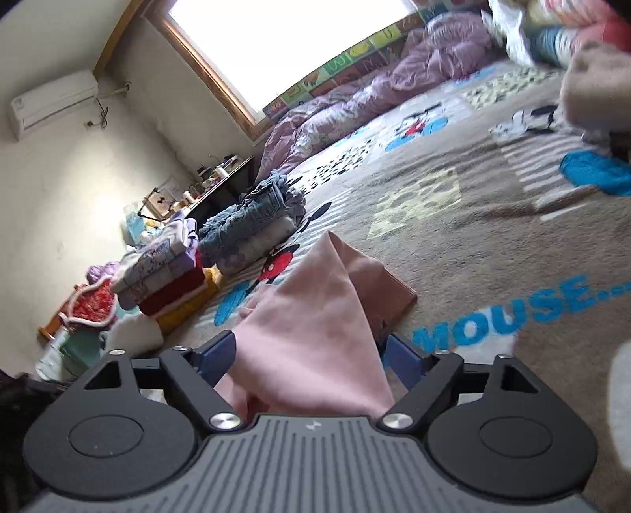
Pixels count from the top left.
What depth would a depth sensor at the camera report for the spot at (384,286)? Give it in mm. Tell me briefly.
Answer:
251 millimetres.
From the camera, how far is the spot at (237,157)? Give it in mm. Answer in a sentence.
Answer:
It's 2020 millimetres away.
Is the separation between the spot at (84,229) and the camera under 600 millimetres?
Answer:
Nope.
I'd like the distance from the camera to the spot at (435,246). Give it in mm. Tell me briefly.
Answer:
Estimated at 291 millimetres.
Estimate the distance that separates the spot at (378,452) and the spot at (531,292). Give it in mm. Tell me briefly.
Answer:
Estimated: 194 millimetres.
